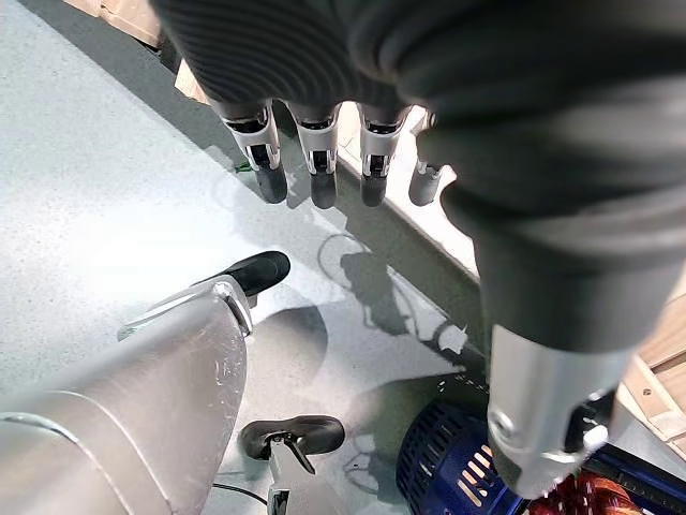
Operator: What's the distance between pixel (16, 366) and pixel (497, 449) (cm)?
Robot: Around 80.3 cm.
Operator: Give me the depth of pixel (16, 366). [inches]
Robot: Its depth is about 23.1 in.
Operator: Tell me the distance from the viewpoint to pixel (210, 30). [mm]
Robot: 63 mm or so.
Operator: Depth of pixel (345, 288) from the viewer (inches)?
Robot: Depth: 26.4 in.
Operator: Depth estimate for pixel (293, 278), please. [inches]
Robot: 25.7 in from the camera.
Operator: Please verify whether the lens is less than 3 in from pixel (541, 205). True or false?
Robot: True
